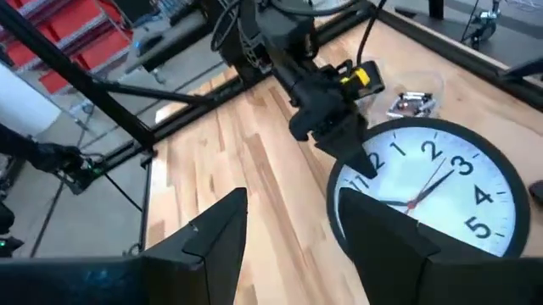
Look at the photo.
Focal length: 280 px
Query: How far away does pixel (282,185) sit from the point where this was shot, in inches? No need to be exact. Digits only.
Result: 21
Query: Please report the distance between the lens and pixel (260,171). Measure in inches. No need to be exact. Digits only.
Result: 23
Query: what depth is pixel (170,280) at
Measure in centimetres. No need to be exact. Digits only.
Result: 4
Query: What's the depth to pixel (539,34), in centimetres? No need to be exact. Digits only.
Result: 138
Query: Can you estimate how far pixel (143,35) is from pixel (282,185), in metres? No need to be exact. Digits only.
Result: 0.98
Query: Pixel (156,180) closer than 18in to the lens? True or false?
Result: False
